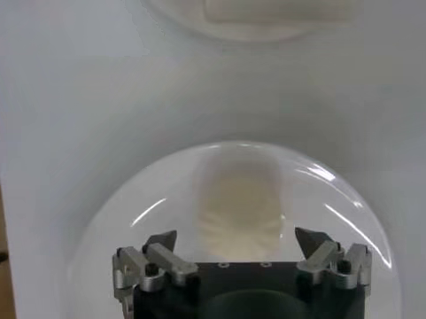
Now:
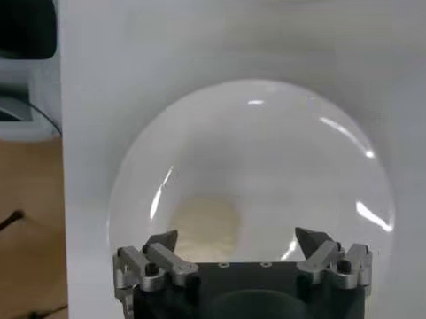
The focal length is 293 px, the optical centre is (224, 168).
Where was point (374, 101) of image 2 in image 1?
[365, 148]
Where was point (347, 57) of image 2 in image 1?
[331, 100]
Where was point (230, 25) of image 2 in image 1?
[191, 76]
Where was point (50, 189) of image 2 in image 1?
hidden
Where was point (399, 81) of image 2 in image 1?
[393, 122]
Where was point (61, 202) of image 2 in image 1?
hidden
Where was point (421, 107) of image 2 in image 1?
[420, 150]
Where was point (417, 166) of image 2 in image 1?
[421, 217]
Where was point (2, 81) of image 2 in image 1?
out of view
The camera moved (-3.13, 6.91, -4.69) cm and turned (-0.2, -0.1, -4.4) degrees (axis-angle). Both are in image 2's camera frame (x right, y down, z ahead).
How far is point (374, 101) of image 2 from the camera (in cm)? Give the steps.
Match in image 1: (365, 148)
Lens distortion: small
Corrected for the turn = (365, 148) rotated by (0.2, 0.1, 4.4) degrees = (367, 158)
Disparity in y = 158 - 101 = 57 px
Pixels from centre = 158 - 168 = -10 px
Depth = (focal length * move down - pixels from centre * move ahead) / disparity = (293 * 6.91 - (-10) * (-4.69)) / 57 = (2024.63 - 46.9) / 57 = 1977.73 / 57 = 34.7 cm
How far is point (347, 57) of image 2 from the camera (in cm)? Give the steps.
Match in image 1: (331, 100)
Lens distortion: small
Corrected for the turn = (331, 100) rotated by (0.2, 0.1, 4.4) degrees = (337, 107)
Disparity in y = 107 - 57 = 50 px
Pixels from centre = 107 - 168 = -61 px
Depth = (focal length * move down - pixels from centre * move ahead) / disparity = (293 * 6.91 - (-61) * (-4.69)) / 50 = (2024.63 - 286.09) / 50 = 1738.54 / 50 = 34.8 cm
